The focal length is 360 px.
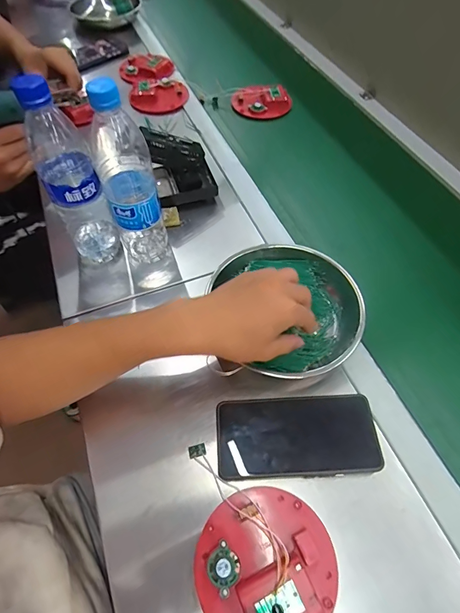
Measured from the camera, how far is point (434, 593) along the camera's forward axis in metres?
0.305

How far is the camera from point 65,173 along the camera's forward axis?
0.462 metres

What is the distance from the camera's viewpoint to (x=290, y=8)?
1.065m

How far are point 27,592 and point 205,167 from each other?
575 mm

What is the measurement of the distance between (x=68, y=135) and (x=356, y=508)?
1.671 ft

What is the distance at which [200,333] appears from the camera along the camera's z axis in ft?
1.087

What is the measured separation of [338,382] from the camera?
0.444 meters

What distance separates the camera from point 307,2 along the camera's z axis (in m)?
1.046

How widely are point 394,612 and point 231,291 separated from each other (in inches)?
12.23

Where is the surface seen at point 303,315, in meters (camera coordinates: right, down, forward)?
(0.072, 0.009, 0.350)

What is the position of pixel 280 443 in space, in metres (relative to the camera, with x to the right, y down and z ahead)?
(0.052, 0.141, 0.366)

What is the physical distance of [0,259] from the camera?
29.74 inches

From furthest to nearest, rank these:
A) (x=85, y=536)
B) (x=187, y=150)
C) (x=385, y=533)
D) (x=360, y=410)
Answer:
(x=187, y=150) > (x=85, y=536) > (x=360, y=410) > (x=385, y=533)

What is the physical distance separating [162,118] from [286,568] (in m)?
0.763

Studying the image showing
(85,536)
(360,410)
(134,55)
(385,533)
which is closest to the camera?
(385,533)

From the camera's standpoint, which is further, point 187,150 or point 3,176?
point 3,176

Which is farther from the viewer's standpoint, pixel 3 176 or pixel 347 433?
pixel 3 176

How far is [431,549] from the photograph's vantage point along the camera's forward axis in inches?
12.68

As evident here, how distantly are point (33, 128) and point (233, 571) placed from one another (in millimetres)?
482

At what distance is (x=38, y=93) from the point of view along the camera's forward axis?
34.9cm

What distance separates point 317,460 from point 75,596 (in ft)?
0.919

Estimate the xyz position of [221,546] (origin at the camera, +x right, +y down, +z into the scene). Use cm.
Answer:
(-0.8, 21.3, 31.6)

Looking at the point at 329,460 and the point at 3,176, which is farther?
the point at 3,176
